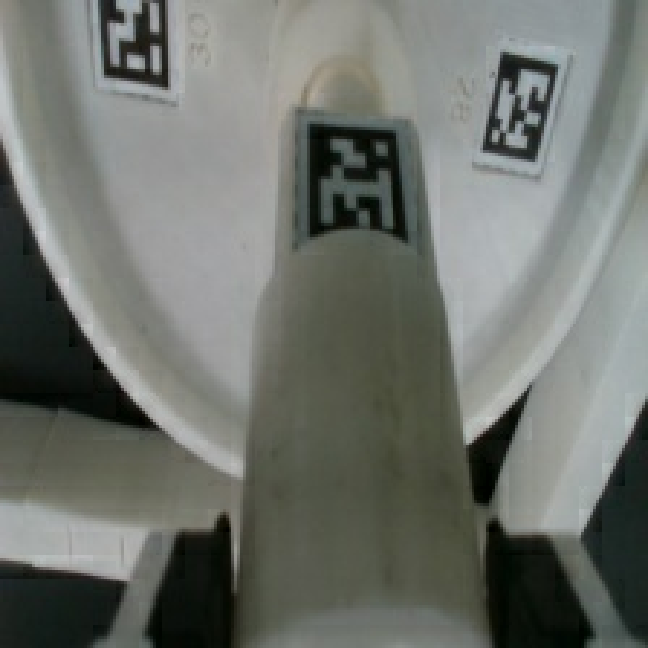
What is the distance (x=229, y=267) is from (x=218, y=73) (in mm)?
42

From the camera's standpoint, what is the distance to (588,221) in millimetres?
163

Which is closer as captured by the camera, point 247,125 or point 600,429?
point 247,125

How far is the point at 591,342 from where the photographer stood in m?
0.170

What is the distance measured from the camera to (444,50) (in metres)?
0.148

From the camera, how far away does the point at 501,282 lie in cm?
18.0

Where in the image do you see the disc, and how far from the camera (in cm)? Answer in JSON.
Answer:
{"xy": [232, 261], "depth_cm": 17.1}

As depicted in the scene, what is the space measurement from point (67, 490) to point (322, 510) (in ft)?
0.507

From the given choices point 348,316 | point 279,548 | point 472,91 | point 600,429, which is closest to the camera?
point 279,548

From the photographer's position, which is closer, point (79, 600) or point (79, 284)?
point (79, 284)

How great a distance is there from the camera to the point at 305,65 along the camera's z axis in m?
0.137

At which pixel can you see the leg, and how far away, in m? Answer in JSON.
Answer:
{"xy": [354, 319], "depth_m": 0.089}

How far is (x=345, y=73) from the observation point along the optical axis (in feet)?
0.443

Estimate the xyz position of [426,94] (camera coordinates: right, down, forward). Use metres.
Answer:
(0.033, -0.042, 0.152)

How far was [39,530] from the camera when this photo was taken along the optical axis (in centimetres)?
17.9

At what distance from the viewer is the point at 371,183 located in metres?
0.092

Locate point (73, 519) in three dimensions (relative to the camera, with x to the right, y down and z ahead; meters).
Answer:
(-0.099, 0.044, 0.179)
